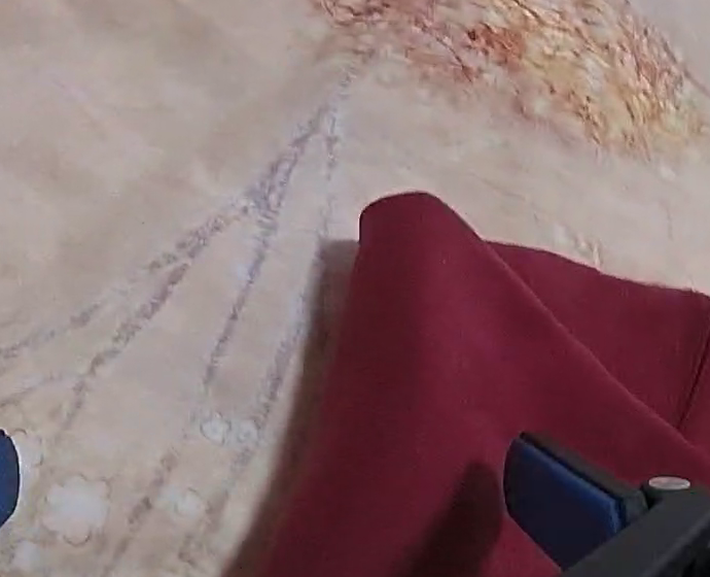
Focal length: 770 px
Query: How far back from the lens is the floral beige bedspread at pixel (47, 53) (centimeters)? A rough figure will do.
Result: About 22 cm
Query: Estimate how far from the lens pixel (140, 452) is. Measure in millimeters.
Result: About 176 mm
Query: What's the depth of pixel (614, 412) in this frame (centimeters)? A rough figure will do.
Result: About 20 cm
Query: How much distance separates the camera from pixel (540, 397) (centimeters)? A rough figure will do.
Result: About 20 cm
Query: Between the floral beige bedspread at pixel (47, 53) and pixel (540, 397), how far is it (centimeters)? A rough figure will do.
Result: About 18 cm
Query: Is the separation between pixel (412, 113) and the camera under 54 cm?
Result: Yes
